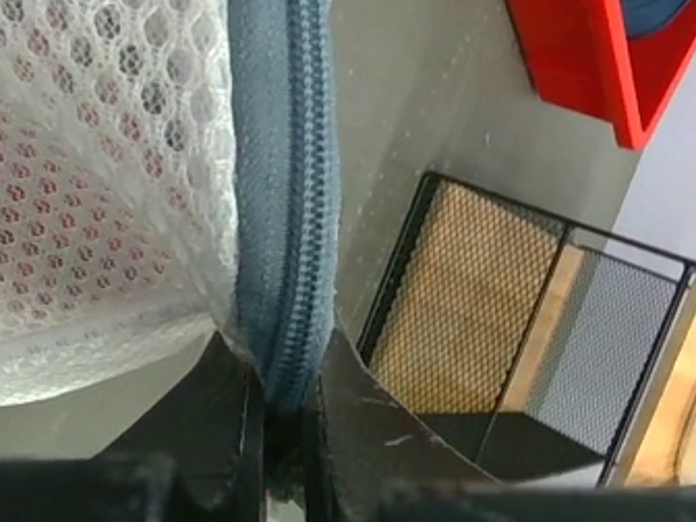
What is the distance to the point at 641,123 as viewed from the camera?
549 millimetres

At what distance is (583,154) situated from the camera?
2.263 ft

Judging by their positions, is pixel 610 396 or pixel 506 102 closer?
pixel 506 102

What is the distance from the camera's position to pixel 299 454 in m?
0.104

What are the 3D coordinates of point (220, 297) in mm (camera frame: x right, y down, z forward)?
(-18, 5, 111)

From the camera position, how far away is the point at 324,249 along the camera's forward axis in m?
0.102

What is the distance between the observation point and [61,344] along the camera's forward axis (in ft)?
0.571

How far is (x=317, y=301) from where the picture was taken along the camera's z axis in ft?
0.337

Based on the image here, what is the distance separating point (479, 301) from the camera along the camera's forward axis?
57.9cm

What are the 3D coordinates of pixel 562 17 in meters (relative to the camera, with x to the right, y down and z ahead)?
(0.123, -0.140, 0.469)

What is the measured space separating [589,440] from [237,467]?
693mm

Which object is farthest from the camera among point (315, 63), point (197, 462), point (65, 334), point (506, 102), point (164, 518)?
point (506, 102)

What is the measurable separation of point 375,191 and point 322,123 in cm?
36.1

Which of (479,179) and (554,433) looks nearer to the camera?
(479,179)

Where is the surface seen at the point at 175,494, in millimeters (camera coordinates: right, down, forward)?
(-9, 11, 40)

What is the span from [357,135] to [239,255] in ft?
1.073

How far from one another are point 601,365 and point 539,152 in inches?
8.41

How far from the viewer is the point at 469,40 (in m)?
0.483

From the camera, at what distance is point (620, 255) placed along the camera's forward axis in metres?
0.862

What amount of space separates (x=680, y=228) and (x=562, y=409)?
255 millimetres

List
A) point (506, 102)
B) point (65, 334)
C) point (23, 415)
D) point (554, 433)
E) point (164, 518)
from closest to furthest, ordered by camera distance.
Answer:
point (164, 518)
point (65, 334)
point (23, 415)
point (506, 102)
point (554, 433)

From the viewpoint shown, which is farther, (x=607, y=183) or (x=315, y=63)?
(x=607, y=183)

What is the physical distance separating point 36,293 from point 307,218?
0.096 meters
